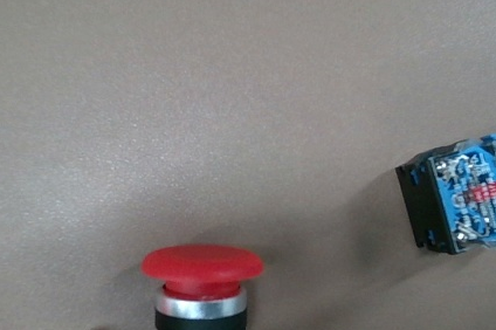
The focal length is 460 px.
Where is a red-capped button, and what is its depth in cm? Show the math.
Location: (198, 272)
Endpoints: (144, 272), (261, 272)
Size in pixels = 261 − 144 = 117 px
Real size ≈ 3.7 cm
Distance from the camera = focal length × real size ÷ size in pixels = 460 × 3.7 ÷ 117 = 14.5 cm
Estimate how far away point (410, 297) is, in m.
0.173
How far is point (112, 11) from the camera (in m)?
0.169
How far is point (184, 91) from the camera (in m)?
0.170
